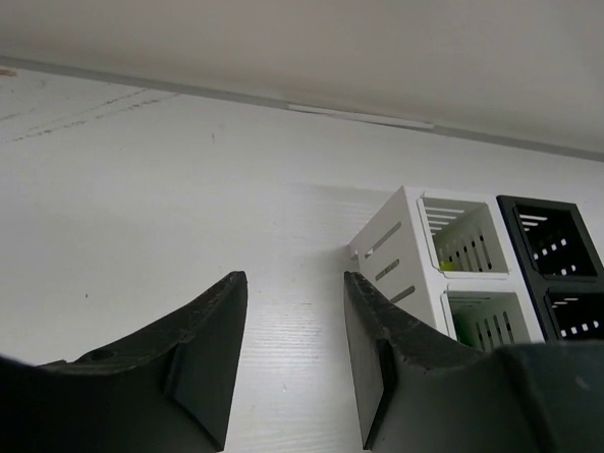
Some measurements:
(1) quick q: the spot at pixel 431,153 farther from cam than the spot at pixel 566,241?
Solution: yes
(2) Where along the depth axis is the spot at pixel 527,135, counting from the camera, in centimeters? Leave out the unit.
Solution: 68.4
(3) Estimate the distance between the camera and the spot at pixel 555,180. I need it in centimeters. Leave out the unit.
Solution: 64.5
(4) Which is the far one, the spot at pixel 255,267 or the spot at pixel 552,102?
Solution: spot at pixel 552,102
